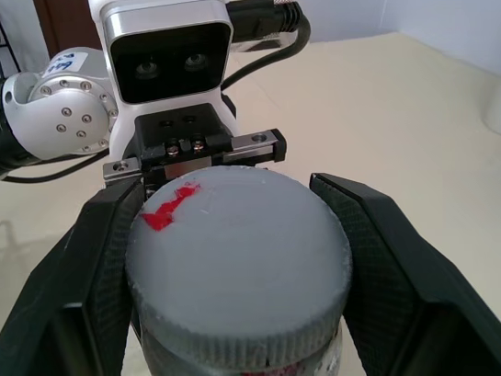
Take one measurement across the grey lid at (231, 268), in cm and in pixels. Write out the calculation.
Real span ≈ 4.3 cm
Edge pixels: (127, 268), (350, 268)
Span in pixels = 350 - 127 = 223 px
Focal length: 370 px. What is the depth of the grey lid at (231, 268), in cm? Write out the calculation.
Distance = focal length * real span / span in pixels = 370 * 4.3 / 223 = 7.1 cm
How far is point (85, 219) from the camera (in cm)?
7.3
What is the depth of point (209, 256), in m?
0.072
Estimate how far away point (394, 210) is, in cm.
7.2
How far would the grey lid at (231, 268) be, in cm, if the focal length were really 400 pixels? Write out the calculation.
Distance = focal length * real span / span in pixels = 400 * 4.3 / 223 = 7.7 cm
